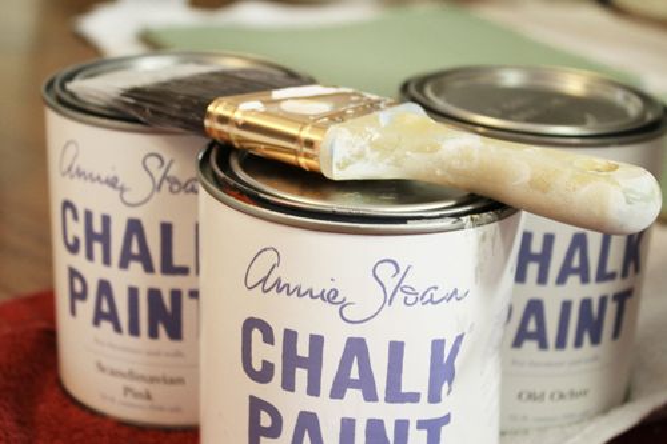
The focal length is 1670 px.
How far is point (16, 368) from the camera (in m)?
0.72
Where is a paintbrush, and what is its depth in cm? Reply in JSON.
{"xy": [380, 142], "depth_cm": 57.3}
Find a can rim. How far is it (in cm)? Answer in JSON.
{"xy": [334, 215], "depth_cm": 56.1}
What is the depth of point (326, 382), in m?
0.58
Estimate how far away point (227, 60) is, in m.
0.73
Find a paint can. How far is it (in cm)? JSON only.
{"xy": [126, 250], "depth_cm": 66.7}
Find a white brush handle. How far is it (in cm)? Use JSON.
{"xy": [494, 171], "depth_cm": 56.5}
